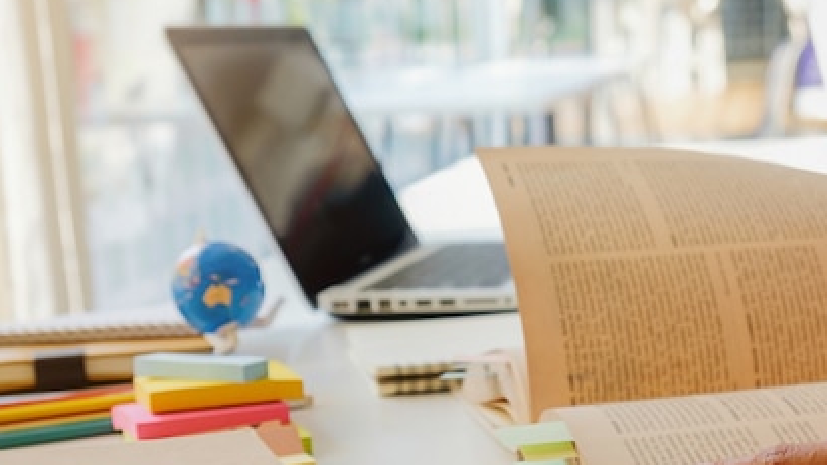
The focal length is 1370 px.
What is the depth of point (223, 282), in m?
1.000
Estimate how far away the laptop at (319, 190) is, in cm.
134.8
